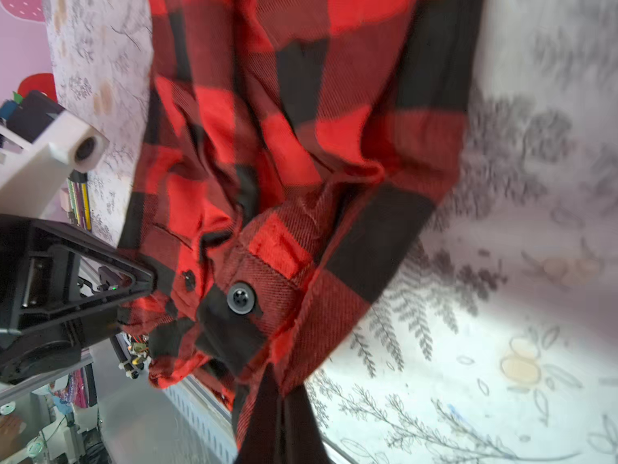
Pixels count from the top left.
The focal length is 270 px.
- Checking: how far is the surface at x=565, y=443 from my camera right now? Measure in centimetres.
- about 12.2 cm
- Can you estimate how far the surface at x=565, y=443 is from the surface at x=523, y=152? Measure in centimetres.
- about 11.0 cm
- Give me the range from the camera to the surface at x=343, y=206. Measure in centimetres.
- about 12.9 cm
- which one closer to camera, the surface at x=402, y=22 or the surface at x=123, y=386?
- the surface at x=402, y=22
